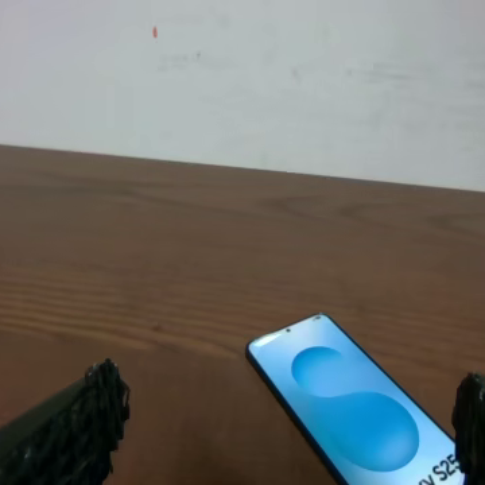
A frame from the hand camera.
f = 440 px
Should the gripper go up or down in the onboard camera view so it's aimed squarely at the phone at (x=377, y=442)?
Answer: Down, in its own frame.
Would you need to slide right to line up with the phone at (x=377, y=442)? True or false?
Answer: True
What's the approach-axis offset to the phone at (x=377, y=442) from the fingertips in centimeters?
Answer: That'd be 11.1 cm.
